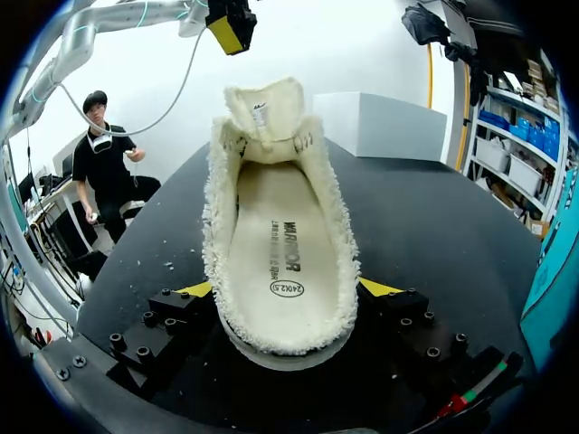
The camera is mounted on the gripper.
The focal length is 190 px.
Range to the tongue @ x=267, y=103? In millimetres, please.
In this image, the depth of the tongue @ x=267, y=103 is roughly 152 mm.
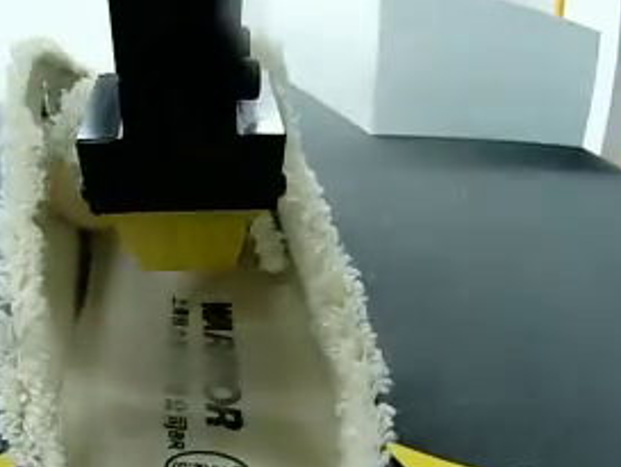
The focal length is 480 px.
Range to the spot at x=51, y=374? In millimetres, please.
In this image, the depth of the spot at x=51, y=374 is roughly 77 mm.
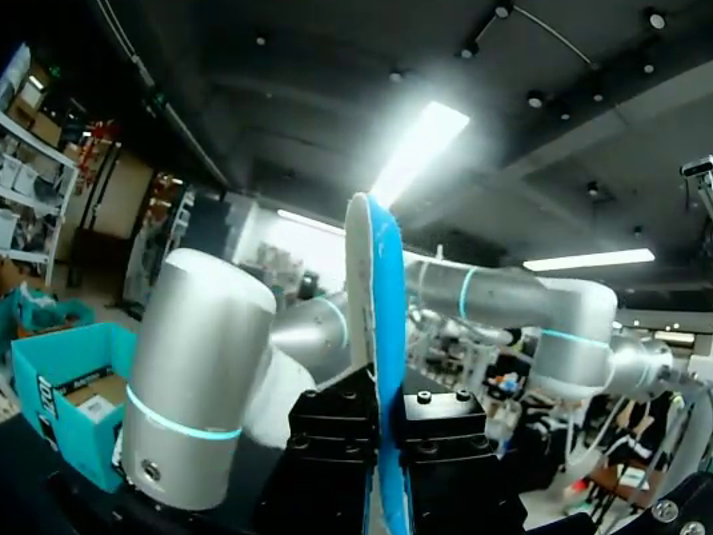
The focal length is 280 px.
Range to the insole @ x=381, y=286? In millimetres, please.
In this image, the depth of the insole @ x=381, y=286 is roughly 100 mm.
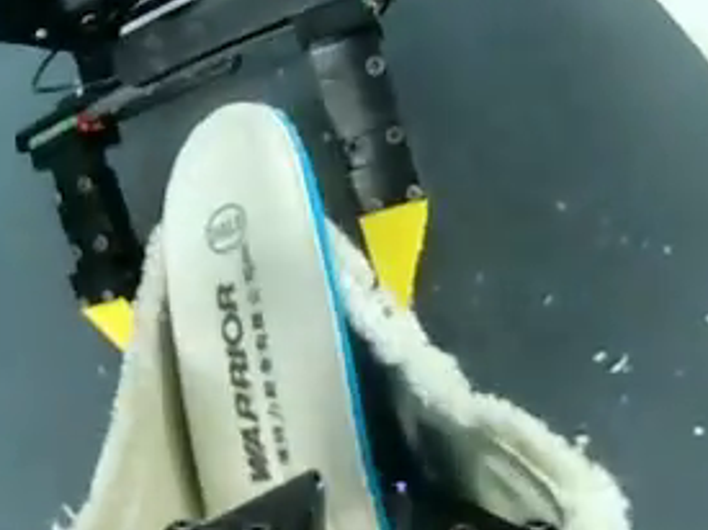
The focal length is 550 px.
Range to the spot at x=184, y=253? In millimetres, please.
In this image, the depth of the spot at x=184, y=253 is roughly 147 mm.
